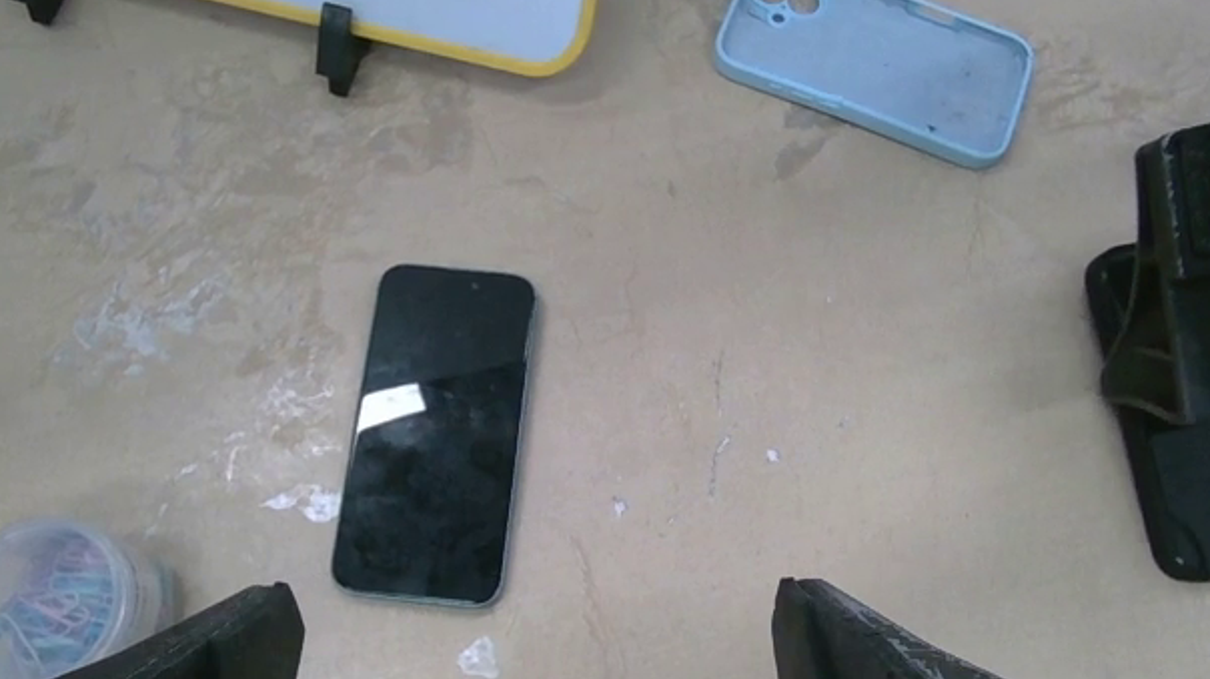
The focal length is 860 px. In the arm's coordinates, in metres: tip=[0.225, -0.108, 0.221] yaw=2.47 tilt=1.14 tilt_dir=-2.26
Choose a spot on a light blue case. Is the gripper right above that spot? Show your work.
Light blue case: at (844, 45)
Spot straight below the gripper: (543, 673)
Offset right in the image ≈ 0.147 m
Offset up in the image ≈ 0.306 m
Image right, in the arm's axes = (cos(yaw), sin(yaw)) = (cos(2.47), sin(2.47)) = (-0.783, 0.622)
Image up, in the arm's axes = (-sin(yaw), cos(yaw)) = (-0.622, -0.783)
Move = offset right × image right + offset up × image up = 0.147 × (-0.783, 0.622) + 0.306 × (-0.622, -0.783) = (-0.305, -0.148) m
Target = tip + move = (0.225, -0.108) + (-0.305, -0.148) = (-0.080, -0.256) m
Distance to move = √((-0.305)² + (-0.148)²) = 0.339 m
Lined up (within 0.02 m)? 0.339 ≥ 0.02, so no
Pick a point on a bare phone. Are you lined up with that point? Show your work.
Bare phone: at (431, 465)
Spot straight below the gripper: (543, 673)
Offset right in the image ≈ -0.048 m
Offset up in the image ≈ 0.083 m
Image right, in the arm's axes = (cos(yaw), sin(yaw)) = (cos(2.47), sin(2.47)) = (-0.783, 0.622)
Image up, in the arm's axes = (-sin(yaw), cos(yaw)) = (-0.622, -0.783)
Move = offset right × image right + offset up × image up = -0.048 × (-0.783, 0.622) + 0.083 × (-0.622, -0.783) = (-0.014, -0.095) m
Target = tip + move = (0.225, -0.108) + (-0.014, -0.095) = (0.211, -0.203) m
Distance to move = √((-0.014)² + (-0.095)²) = 0.096 m
Lined up (within 0.02 m)? 0.096 ≥ 0.02, so no
